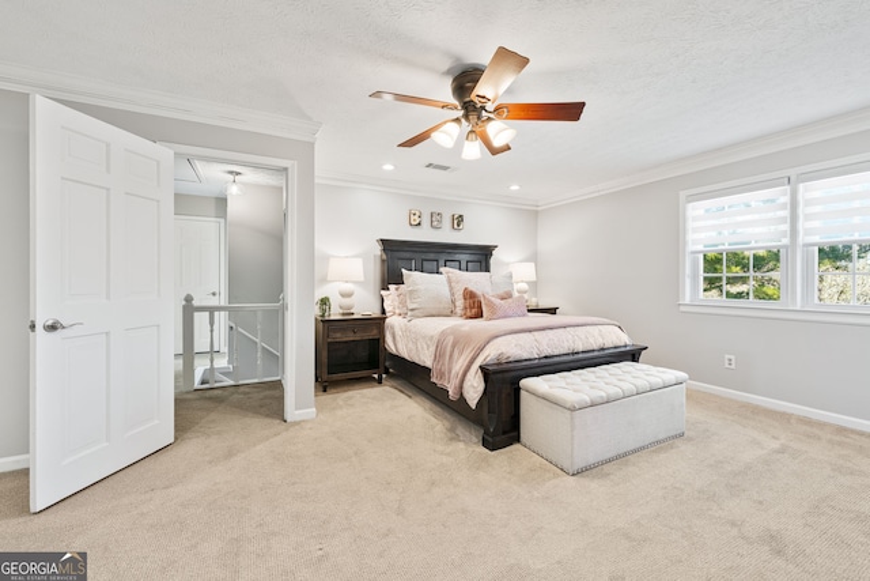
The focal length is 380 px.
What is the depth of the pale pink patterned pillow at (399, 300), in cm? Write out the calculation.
Endpoints: (397, 284), (402, 317)
Real size: about 38.7 cm
Size in pixels = sqrt((402 - 397)^2 + (317 - 284)^2) = 33 px
Distance = focal length * real size / size in pixels = 380 * 38.7 / 33 = 445.6 cm
